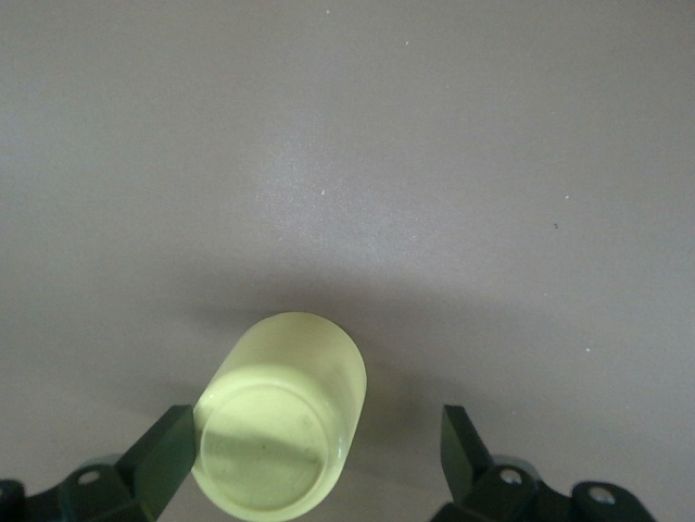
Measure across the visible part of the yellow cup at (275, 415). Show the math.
Physical size ≈ 5.5 cm
Endpoints: (205, 392), (351, 441)
Size in the image = √((351 − 205)² + (441 − 392)²) = 154 px
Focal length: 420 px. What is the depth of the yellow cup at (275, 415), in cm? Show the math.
Distance from the camera = focal length × physical size / size in the image = 420 × 5.5 / 154 = 15.0 cm
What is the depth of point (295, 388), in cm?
14.5
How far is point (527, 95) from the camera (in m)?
0.227
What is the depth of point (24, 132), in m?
0.227
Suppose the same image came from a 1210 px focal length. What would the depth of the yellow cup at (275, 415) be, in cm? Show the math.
Distance from the camera = focal length × physical size / size in the image = 1210 × 5.5 / 154 = 43.2 cm
